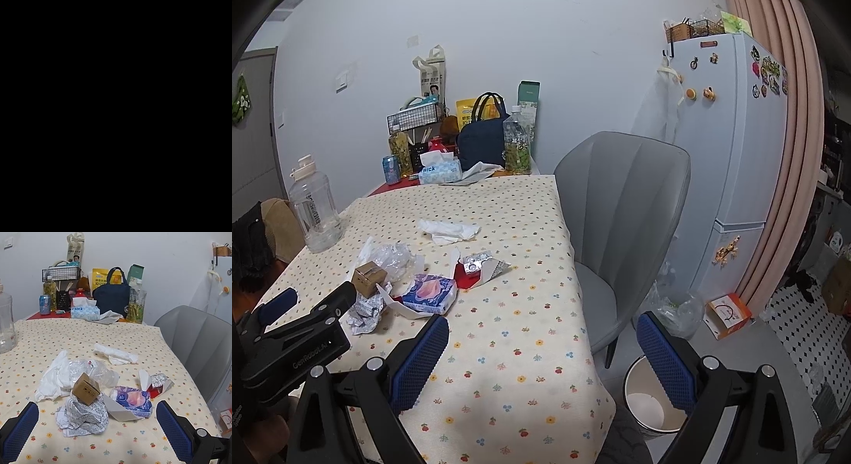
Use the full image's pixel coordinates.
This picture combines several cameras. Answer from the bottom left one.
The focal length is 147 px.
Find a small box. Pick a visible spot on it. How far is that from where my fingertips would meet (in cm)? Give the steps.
Where the fingertips would meet: at (96, 399), depth ≈ 13.1 cm
Small box: at (86, 391), depth ≈ 19.9 cm
Forward = object depth - fingertip depth = 19.9 - 13.1 = 6.8 cm
Right of the fingertips ≈ -1.4 cm
Down from the fingertips ≈ 0.7 cm
Total distance = √(forward² + right² + down²) = √(6.8² + (-1.4)² + 0.7²) = 7.0 cm
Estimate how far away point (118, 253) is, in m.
0.860
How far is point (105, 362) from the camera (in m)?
0.371
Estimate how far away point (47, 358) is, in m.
0.375
